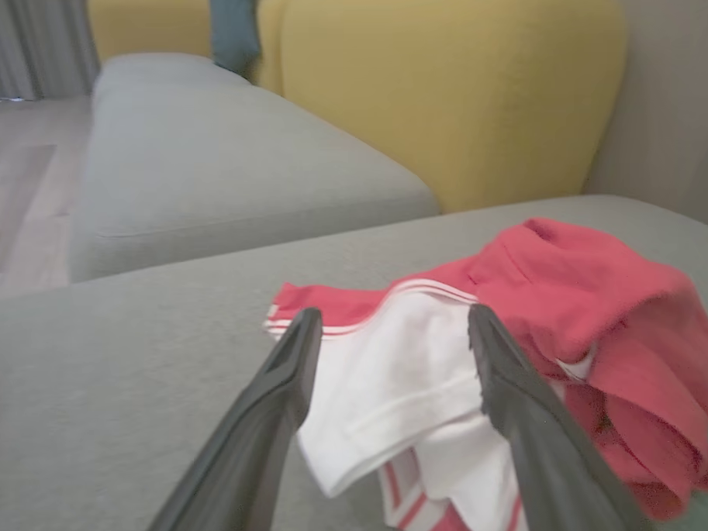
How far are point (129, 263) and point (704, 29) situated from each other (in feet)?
2.990

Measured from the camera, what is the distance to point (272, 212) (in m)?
0.554

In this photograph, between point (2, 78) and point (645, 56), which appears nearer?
point (645, 56)

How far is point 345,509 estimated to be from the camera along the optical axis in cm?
16.8

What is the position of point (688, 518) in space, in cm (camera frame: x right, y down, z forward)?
(16.9, 12.9, 16.2)

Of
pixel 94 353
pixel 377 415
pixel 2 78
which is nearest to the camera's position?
pixel 377 415

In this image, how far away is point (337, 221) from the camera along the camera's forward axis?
1.934 ft

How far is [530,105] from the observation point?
23.00 inches

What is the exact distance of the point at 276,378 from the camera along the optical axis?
0.080 meters

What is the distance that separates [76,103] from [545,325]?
3.428 m

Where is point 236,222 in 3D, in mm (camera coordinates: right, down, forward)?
(-157, -57, 533)

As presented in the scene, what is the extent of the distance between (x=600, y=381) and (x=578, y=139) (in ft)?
2.168

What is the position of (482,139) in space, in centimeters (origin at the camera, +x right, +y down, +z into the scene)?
(21.6, -21.1, 62.6)

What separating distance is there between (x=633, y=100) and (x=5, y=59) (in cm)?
364.3

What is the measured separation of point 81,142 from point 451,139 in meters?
2.020

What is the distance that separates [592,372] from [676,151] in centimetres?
69.6

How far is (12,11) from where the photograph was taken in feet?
8.536

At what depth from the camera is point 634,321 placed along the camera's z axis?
15.7cm

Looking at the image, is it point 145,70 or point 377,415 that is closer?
point 377,415

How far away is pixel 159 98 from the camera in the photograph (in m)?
1.061

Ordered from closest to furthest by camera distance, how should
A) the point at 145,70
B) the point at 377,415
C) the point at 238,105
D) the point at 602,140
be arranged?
the point at 377,415
the point at 602,140
the point at 238,105
the point at 145,70

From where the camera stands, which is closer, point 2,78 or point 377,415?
point 377,415

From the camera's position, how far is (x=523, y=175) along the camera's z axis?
0.652 m
